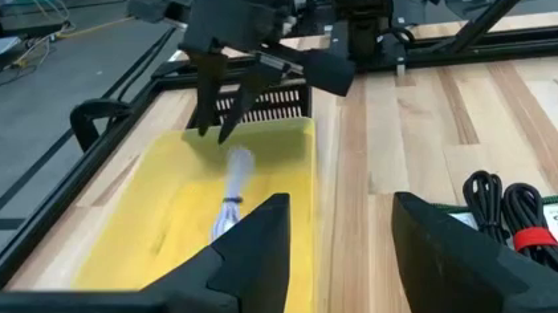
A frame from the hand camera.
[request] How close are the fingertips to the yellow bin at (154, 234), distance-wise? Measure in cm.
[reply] The gap is 39.4 centimeters.
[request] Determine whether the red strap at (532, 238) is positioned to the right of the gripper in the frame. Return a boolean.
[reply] true
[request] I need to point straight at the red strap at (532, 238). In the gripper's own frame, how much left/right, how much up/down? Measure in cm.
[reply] The sideways and vertical offset from the gripper's axis to the red strap at (532, 238) is 15.1 centimeters right and 11.7 centimeters down.
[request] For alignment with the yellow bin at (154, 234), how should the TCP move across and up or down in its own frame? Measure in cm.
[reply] The gripper should go 17.3 centimeters left and 19.6 centimeters down.
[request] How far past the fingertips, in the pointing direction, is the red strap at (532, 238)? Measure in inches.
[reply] 6.6 inches along the approach axis.
